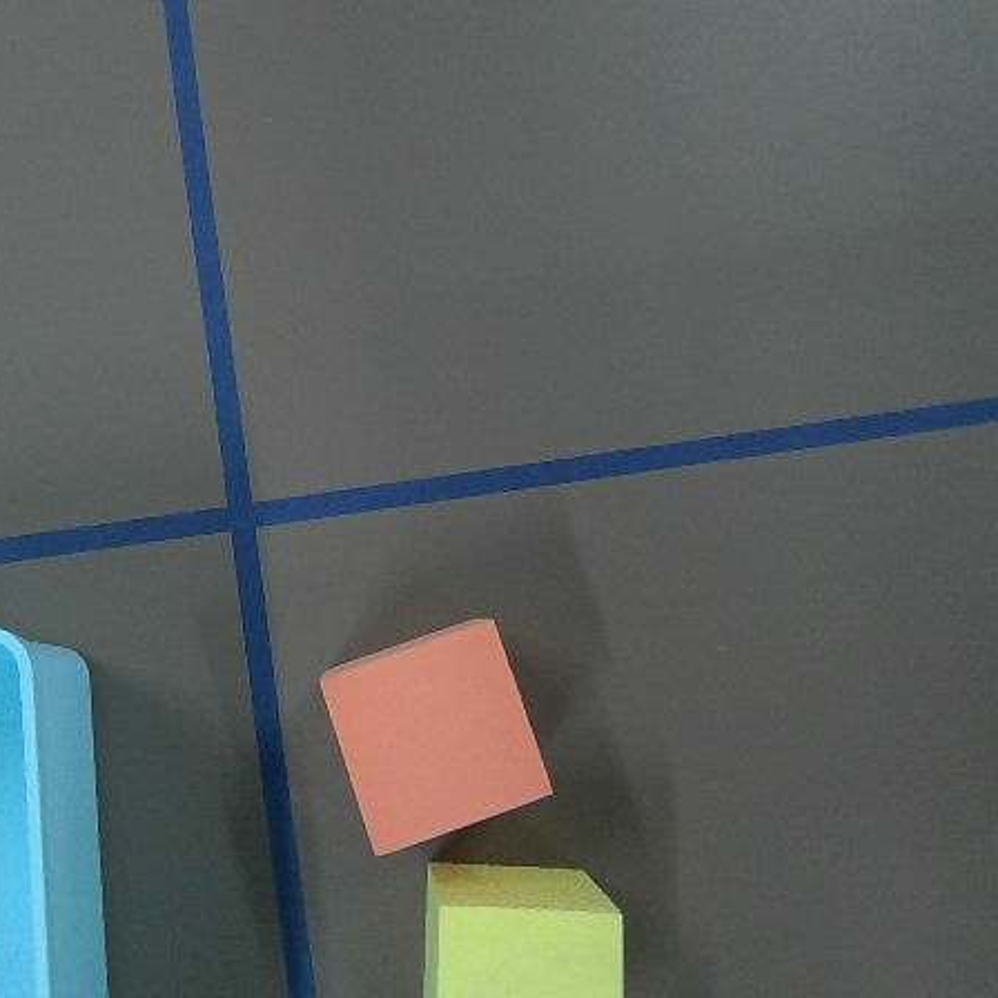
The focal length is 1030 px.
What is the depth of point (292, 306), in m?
0.43
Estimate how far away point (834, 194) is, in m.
0.43
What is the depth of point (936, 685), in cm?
40.7
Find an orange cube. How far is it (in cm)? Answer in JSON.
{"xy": [428, 709], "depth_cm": 34.8}
